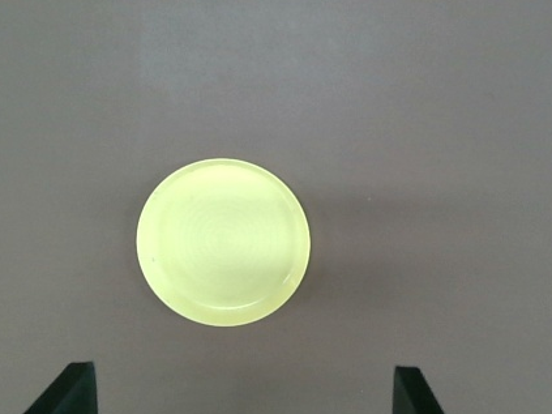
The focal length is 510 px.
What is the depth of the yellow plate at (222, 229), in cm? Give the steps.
Actual size ≈ 18.6 cm
Edges: (137, 242), (309, 242)
Size in pixels = 309 - 137 = 172 px
Distance = focal length * actual size / size in pixels = 510 * 18.6 / 172 = 55.2 cm
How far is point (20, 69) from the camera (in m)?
0.525
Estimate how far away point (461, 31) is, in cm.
52.4
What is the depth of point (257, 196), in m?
0.543
